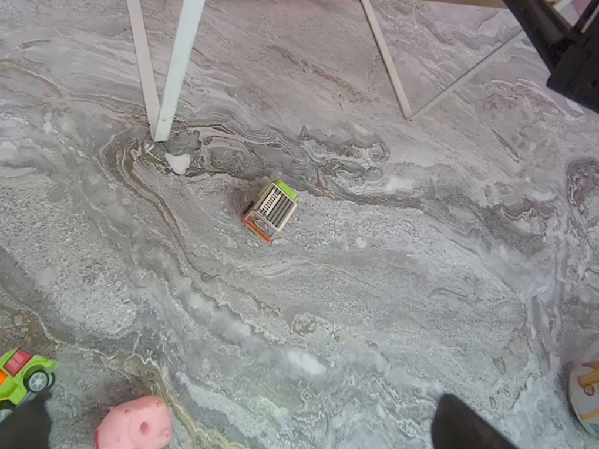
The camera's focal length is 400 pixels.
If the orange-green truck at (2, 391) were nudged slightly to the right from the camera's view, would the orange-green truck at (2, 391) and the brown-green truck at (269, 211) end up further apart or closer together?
closer together

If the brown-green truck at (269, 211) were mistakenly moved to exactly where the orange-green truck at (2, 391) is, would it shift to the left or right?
left

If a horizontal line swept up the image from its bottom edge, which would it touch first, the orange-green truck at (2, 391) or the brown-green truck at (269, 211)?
the orange-green truck

